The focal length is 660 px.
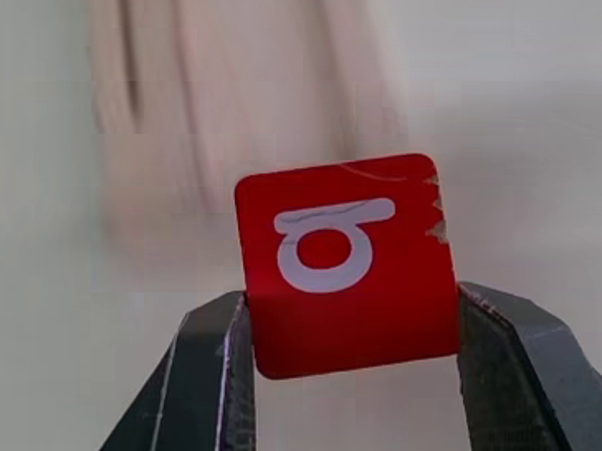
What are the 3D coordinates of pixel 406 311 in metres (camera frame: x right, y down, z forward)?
(0.015, 0.013, 0.094)

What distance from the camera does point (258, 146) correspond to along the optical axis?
0.13m

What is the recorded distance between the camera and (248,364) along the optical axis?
90 millimetres

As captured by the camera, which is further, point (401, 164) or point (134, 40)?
point (134, 40)

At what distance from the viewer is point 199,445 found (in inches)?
2.48

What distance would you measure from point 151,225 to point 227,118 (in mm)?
27

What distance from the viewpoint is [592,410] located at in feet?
0.21

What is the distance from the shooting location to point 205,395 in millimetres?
68

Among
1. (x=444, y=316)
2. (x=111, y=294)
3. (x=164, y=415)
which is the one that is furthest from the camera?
(x=111, y=294)

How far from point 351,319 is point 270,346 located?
0.042ft

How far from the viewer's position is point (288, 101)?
0.449ft

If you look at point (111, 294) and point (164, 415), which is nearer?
point (164, 415)

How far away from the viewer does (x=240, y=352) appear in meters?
0.09

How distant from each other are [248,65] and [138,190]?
0.117 feet

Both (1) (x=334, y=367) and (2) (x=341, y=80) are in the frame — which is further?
(2) (x=341, y=80)

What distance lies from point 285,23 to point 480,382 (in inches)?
3.55

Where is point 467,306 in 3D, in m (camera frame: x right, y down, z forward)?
(0.024, 0.012, 0.092)

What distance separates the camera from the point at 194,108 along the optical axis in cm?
13.5

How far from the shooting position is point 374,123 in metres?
0.14

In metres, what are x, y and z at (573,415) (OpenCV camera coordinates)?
(0.027, 0.019, 0.063)

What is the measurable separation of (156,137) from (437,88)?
0.06m

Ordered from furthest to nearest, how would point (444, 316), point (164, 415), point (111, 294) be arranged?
point (111, 294)
point (444, 316)
point (164, 415)
